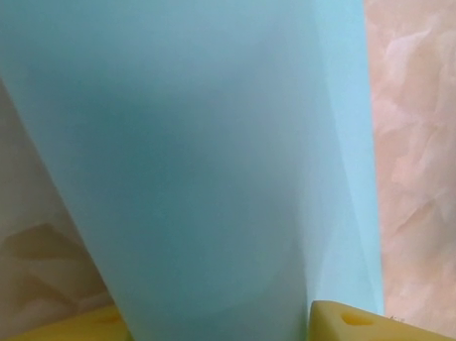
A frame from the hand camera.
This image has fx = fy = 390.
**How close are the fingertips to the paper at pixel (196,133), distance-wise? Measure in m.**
Approx. 0.045 meters.

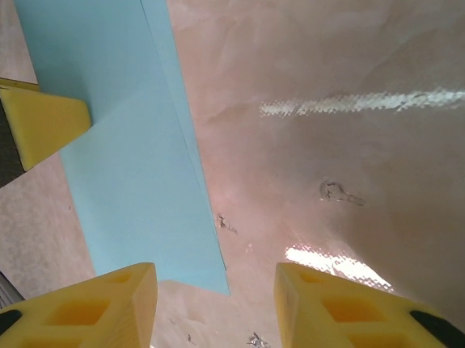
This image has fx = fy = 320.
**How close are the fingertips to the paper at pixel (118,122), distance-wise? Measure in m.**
Approx. 0.121 meters.

